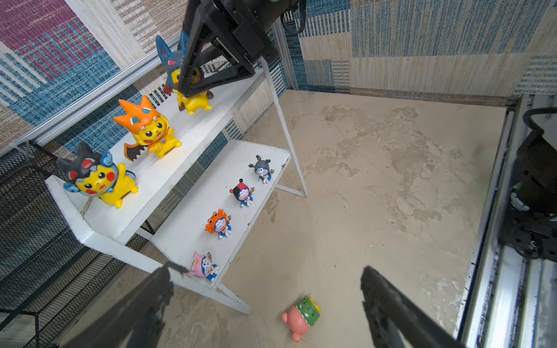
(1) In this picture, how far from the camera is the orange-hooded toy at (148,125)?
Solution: 0.204m
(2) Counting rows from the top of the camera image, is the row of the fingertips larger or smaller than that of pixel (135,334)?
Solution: Smaller
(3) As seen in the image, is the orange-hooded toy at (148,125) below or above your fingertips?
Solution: Above
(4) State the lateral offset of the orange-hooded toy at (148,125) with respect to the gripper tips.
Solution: Left 0.122m
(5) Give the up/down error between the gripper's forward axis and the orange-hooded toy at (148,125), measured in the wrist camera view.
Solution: Up 0.034m
